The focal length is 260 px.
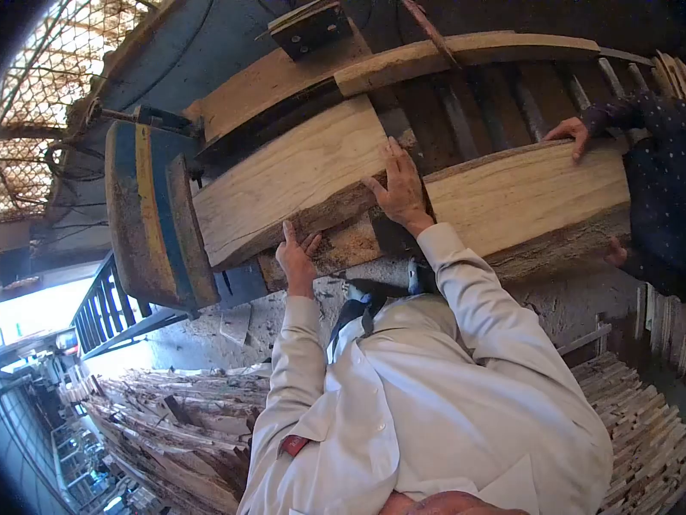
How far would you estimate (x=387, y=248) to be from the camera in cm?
147.7

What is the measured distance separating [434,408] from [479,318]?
0.186 meters

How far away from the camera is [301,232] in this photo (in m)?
0.593

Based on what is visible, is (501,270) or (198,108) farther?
(198,108)

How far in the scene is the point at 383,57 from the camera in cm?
42.0

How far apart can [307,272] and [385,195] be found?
222 mm

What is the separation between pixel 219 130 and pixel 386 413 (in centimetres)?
77.2

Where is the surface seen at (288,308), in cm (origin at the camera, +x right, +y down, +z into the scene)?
(-10.8, 10.1, 50.6)

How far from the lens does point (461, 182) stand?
0.465 meters

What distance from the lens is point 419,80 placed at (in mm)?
488

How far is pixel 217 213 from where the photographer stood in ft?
2.078

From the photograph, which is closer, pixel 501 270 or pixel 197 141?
pixel 501 270

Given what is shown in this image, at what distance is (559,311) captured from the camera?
120.6 cm

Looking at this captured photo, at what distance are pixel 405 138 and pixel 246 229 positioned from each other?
0.420 m

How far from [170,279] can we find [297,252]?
293 mm

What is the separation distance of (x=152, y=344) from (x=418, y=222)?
132.13 inches

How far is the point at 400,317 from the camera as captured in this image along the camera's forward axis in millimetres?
542

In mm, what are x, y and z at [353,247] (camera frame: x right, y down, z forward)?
(24, -22, 592)

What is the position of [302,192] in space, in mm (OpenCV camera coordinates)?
(-89, -141, 558)

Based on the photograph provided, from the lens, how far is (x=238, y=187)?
0.607 m
